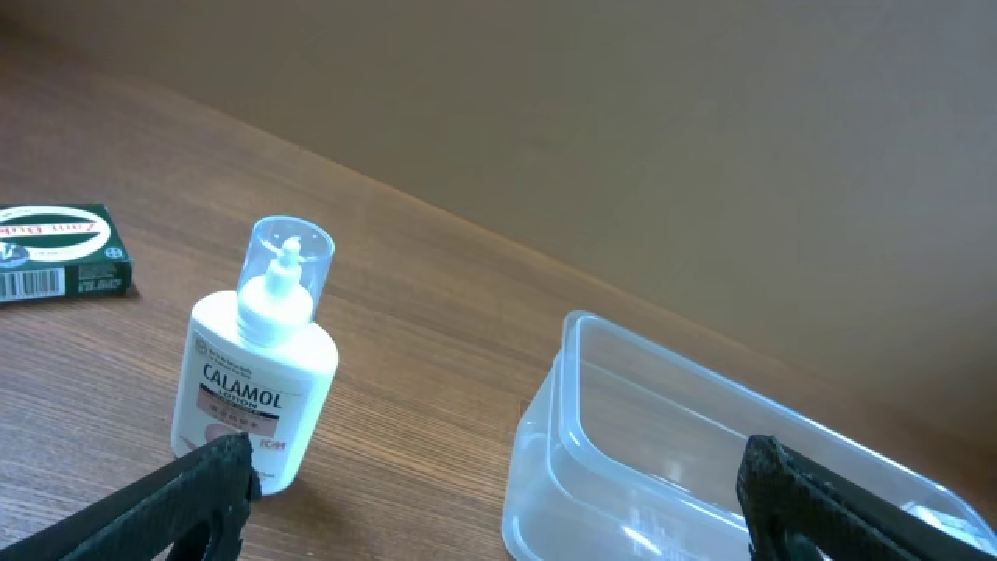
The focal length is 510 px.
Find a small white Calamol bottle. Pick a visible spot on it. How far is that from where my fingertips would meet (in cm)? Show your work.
Where the fingertips would meet: at (495, 460), depth ≈ 9.5 cm
Small white Calamol bottle: at (260, 356), depth ≈ 19.4 cm
Forward = object depth - fingertip depth = 19.4 - 9.5 = 9.9 cm
Right of the fingertips ≈ -9.1 cm
Down from the fingertips ≈ -0.5 cm
Straight-line distance = sqrt(forward^2 + right^2 + down^2) = sqrt(9.9^2 + (-9.1)^2 + (-0.5)^2) = 13.5 cm
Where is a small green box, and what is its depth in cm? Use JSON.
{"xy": [64, 256], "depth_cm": 27.7}
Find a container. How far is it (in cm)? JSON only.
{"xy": [639, 423], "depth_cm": 36.6}
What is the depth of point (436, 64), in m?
0.532
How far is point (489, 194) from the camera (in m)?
0.604
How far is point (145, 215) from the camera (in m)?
0.372
